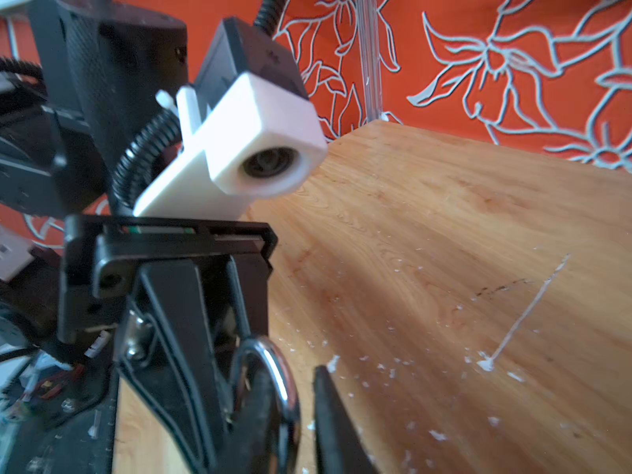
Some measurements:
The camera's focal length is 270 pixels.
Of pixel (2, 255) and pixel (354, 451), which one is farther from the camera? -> Pixel (2, 255)
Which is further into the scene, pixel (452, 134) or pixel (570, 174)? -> Pixel (452, 134)
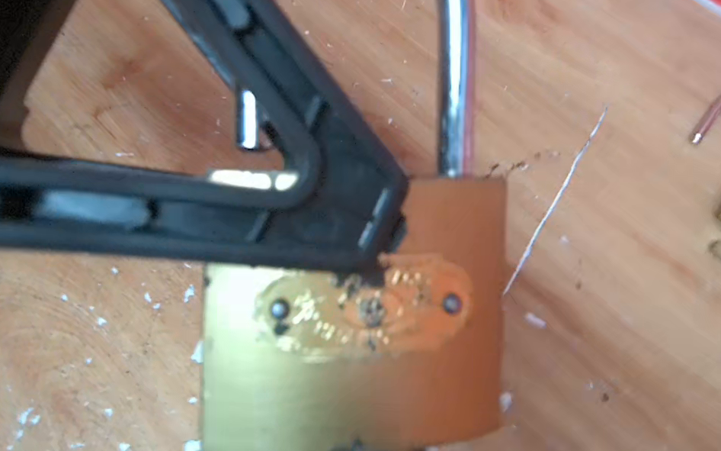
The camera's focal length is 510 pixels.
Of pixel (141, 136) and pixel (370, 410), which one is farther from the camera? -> Pixel (141, 136)
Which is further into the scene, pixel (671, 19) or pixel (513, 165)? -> Pixel (671, 19)
